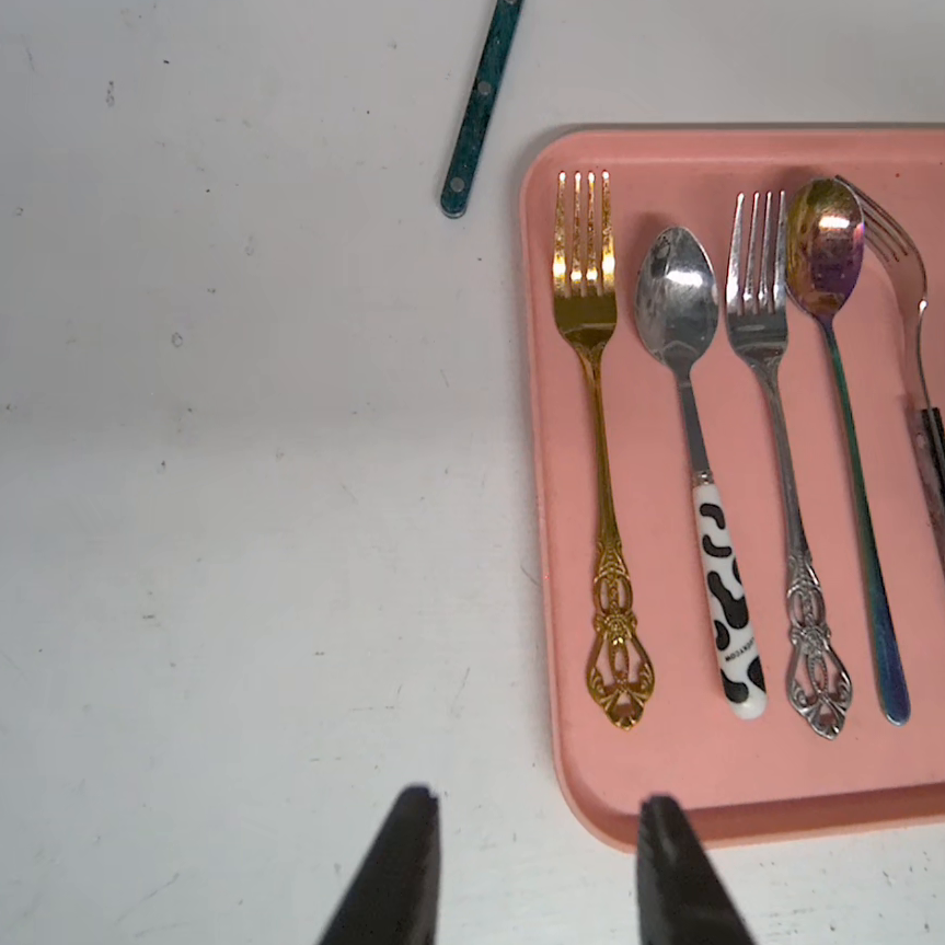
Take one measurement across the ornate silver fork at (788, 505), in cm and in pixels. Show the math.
True span ~ 21.5 cm
Edges: (747, 193), (819, 734)
Span in the image = sqrt((819 - 747)**2 + (734 - 193)**2) = 546 px
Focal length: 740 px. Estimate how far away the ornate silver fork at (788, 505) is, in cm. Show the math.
Distance = focal length * true span / span in the image = 740 * 21.5 / 546 = 29.1 cm
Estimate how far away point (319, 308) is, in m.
0.30
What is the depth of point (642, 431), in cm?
30.6
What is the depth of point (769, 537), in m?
0.30
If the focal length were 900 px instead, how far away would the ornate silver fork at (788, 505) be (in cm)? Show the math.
Distance = focal length * true span / span in the image = 900 * 21.5 / 546 = 35.4 cm
